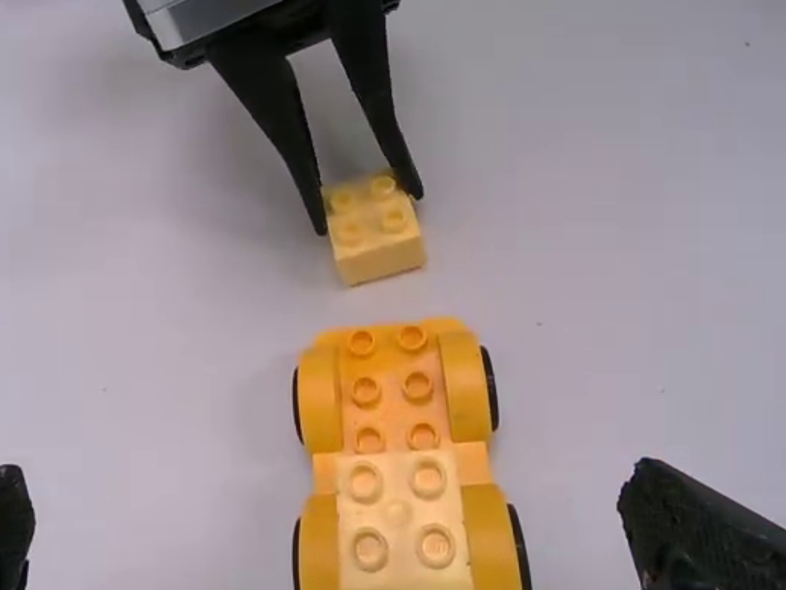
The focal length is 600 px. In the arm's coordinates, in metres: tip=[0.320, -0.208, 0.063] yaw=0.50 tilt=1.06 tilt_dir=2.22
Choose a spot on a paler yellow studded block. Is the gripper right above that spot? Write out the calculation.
Paler yellow studded block: pixel (404, 514)
Where the gripper would land: (379, 556)
Gap right in the picture ~ 0.006 m
Gap up in the picture ~ 0.009 m
Picture right, in the arm's axes = (cos(yaw), sin(yaw)) = (cos(0.50), sin(0.50)) = (0.878, 0.479)
Picture up, in the arm's axes = (-sin(yaw), cos(yaw)) = (-0.479, 0.878)
Move = gap right * picture right + gap up * picture up = 0.006 * (0.878, 0.479) + 0.009 * (-0.479, 0.878) = (0.001, 0.011) m
Target = tip + move = (0.320, -0.208) + (0.001, 0.011) = (0.321, -0.197) m
Distance to move = sqrt(0.001**2 + 0.011**2) = 0.011 m
Lined up (within 0.02 m)? 0.011 < 0.02, so yes
